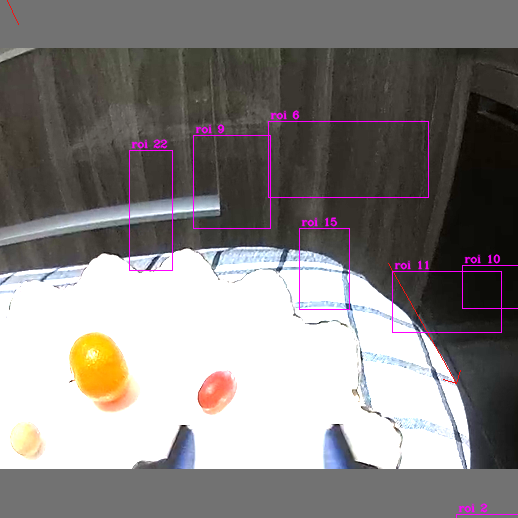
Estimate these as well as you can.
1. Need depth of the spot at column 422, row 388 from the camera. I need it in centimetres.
Approx. 22.8 cm.
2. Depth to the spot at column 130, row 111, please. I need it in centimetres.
Approx. 52.4 cm.
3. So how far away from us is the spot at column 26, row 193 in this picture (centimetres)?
Approx. 57.0 cm.
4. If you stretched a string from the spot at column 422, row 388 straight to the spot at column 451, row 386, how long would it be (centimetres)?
Approx. 2.8 cm.
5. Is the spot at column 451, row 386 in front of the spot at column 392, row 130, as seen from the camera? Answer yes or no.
Yes.
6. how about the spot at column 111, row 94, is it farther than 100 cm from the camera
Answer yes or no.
No.
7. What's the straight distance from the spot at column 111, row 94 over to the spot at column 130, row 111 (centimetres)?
Approx. 4.4 cm.
